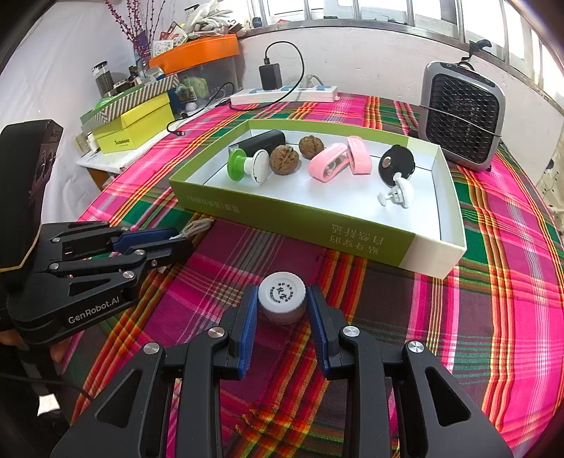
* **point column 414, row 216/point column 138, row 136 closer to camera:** point column 414, row 216
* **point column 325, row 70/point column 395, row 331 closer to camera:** point column 395, row 331
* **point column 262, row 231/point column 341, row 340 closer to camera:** point column 341, row 340
